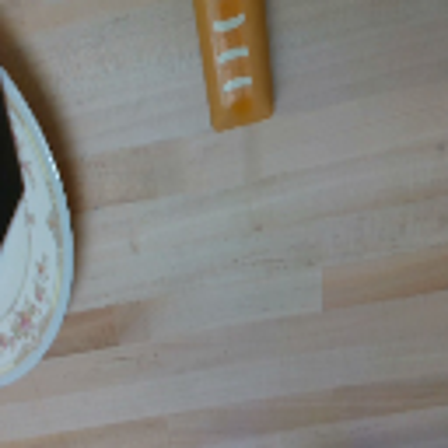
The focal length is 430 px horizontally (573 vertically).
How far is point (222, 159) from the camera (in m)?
0.28
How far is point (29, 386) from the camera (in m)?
0.34
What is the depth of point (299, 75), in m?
0.26
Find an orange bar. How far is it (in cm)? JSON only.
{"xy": [236, 61], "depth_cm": 24.1}
